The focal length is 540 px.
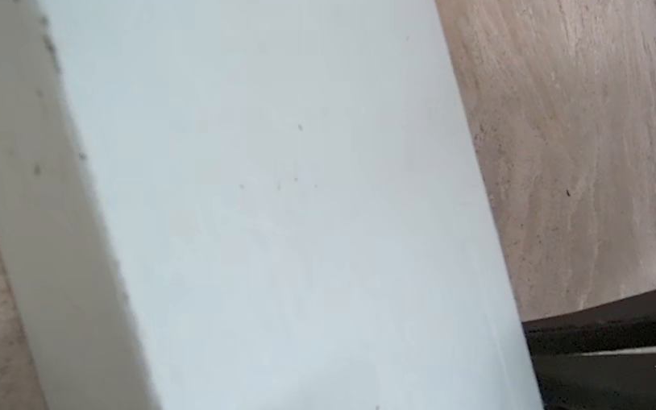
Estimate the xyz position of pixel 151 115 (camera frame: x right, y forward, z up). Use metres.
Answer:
(-0.026, 0.076, 0.012)

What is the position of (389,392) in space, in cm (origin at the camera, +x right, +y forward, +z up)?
(1.1, 10.0, -3.3)

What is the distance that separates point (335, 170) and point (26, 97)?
5.3 cm

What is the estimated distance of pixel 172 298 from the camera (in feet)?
0.234

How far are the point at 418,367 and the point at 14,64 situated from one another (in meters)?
0.086

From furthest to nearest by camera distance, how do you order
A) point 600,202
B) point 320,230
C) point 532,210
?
point 600,202, point 532,210, point 320,230

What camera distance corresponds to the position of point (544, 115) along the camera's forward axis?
0.298 m

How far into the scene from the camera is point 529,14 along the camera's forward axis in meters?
0.309

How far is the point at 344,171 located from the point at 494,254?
0.184 ft

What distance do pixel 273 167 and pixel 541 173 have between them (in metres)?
0.220

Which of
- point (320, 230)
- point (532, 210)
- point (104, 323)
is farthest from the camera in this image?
point (532, 210)

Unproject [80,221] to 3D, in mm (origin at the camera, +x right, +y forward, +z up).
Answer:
(-33, 69, -2)

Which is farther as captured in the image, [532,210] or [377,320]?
[532,210]

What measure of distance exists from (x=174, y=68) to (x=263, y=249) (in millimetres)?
29

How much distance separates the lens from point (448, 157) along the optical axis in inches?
5.34

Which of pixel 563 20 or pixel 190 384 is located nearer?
pixel 190 384

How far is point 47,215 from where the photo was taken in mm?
75

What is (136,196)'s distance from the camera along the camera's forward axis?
7.1cm

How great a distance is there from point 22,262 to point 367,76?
0.075m

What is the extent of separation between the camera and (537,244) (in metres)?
0.261

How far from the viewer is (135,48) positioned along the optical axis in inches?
3.02

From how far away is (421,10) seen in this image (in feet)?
0.467
